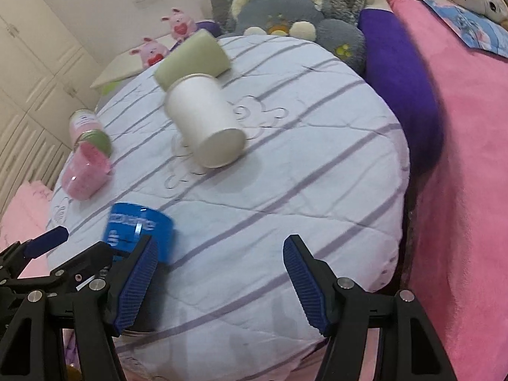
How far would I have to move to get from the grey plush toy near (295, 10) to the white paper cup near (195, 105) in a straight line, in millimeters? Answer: About 702mm apart.
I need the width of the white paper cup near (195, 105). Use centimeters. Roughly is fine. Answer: About 6cm.
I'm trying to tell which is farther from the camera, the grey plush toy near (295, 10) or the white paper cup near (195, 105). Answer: I think the grey plush toy.
